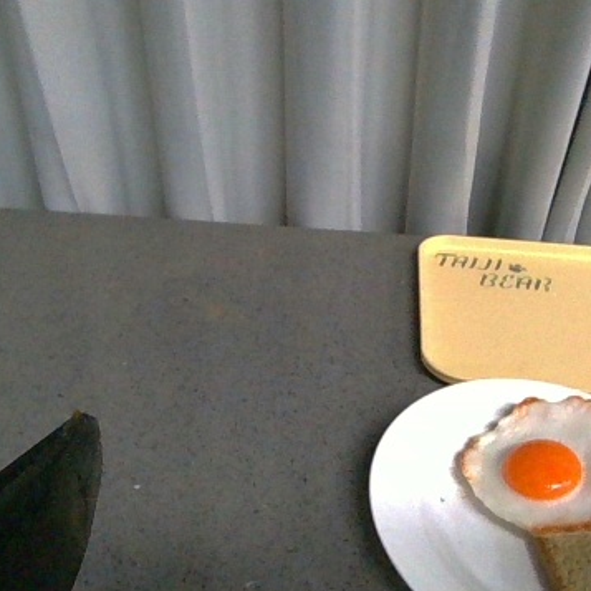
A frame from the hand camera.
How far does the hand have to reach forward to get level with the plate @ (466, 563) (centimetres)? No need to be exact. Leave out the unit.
16

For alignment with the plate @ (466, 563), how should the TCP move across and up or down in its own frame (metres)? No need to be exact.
0.08 to the right, then 0.23 down

